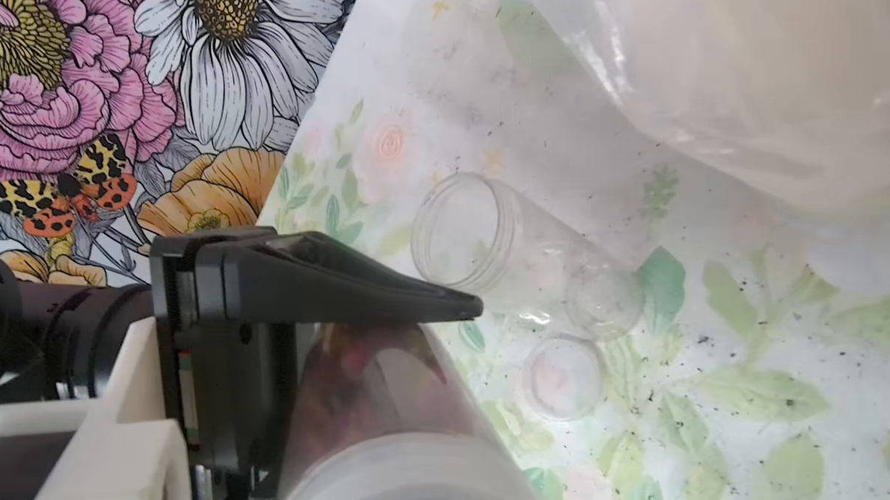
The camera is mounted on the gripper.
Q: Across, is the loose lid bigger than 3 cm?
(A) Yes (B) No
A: (A)
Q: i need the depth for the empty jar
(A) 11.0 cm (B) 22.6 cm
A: (B)
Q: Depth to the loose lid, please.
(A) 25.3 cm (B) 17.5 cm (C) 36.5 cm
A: (C)
